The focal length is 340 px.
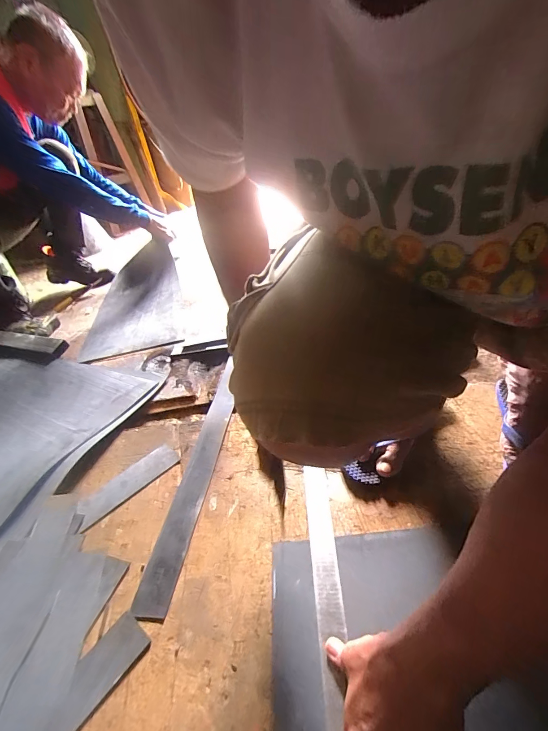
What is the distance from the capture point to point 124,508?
0.527m

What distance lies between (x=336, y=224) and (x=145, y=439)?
55.5 centimetres

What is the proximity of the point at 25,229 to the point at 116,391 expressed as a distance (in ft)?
2.891

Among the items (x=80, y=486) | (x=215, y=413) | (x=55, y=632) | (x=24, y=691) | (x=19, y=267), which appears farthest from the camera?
(x=19, y=267)

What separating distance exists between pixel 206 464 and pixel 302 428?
43.8cm

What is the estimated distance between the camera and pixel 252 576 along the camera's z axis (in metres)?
0.433

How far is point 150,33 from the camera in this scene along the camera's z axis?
7.70 inches

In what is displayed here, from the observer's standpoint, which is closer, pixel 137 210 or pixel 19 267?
pixel 137 210

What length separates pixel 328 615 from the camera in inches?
15.18

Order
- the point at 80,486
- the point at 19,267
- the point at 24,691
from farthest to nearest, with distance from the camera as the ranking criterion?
the point at 19,267 > the point at 80,486 > the point at 24,691

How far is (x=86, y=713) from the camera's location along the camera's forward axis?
344 mm

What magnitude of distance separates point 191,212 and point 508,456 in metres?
2.209

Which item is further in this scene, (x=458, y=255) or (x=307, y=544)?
(x=307, y=544)

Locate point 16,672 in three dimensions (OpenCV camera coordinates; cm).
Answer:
(-28.4, 33.8, 37.4)

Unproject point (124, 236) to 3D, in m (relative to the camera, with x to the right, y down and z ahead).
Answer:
(-0.871, -0.753, 1.981)

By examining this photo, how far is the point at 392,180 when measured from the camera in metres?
0.172

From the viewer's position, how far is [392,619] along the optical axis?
1.220 ft

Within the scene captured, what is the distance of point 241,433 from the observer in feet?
2.070

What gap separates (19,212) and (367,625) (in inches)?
59.08

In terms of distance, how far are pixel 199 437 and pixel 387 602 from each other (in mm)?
385

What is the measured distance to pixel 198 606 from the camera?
1.351 feet

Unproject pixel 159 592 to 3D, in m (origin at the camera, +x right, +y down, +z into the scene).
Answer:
(-0.143, 0.284, 0.423)

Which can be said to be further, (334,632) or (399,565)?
(399,565)
